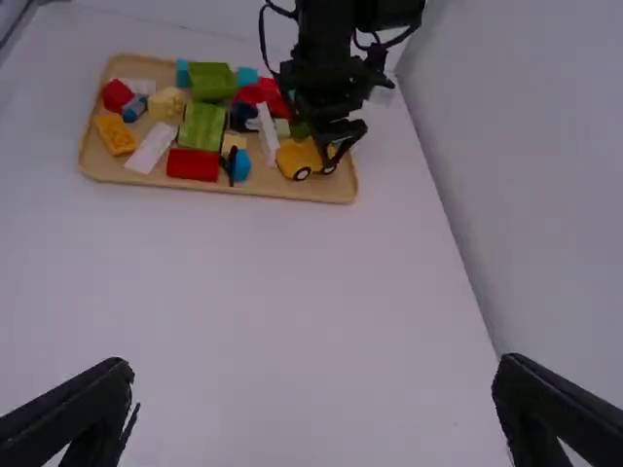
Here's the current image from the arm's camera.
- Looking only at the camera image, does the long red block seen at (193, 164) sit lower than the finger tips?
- no
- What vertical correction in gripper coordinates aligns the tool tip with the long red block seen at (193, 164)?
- down 5.8 cm
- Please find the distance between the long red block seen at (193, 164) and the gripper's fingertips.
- 44.9 cm
